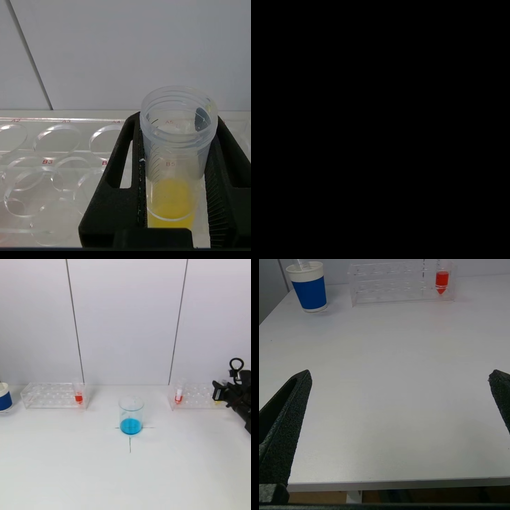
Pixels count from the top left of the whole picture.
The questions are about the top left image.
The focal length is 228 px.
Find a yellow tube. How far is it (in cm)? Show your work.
Pixel: (177, 153)
Edges: (144, 155), (207, 158)
Size in the image = sqrt((207 - 144)^2 + (158 - 155)^2) = 63 px
Actual size ≈ 3.2 cm
Depth = focal length * actual size / size in the image = 228 * 3.2 / 63 = 11.6 cm
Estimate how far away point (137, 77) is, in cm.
25.2
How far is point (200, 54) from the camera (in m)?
0.232
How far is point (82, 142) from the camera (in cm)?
23.7
